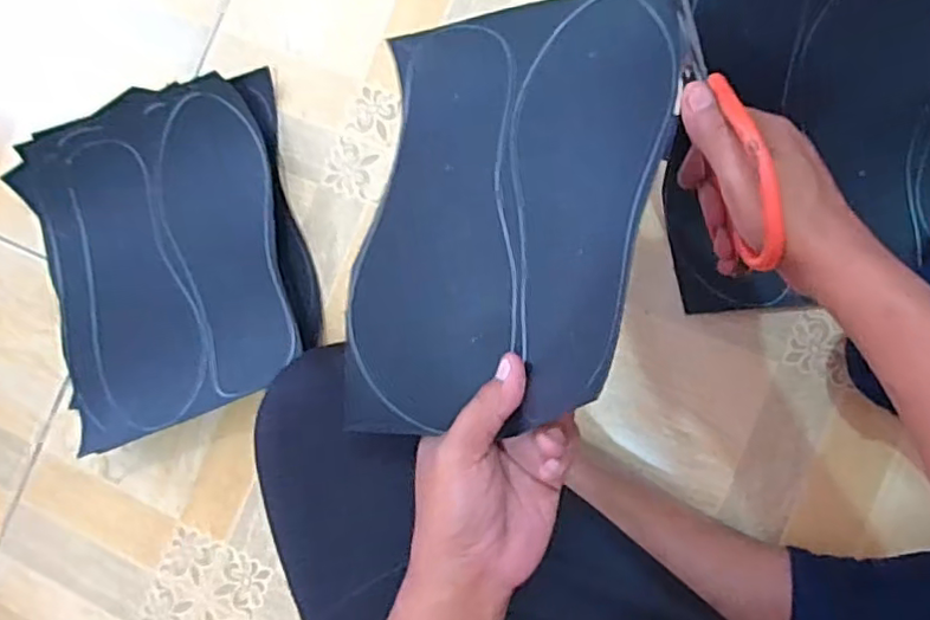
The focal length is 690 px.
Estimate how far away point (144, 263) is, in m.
0.551
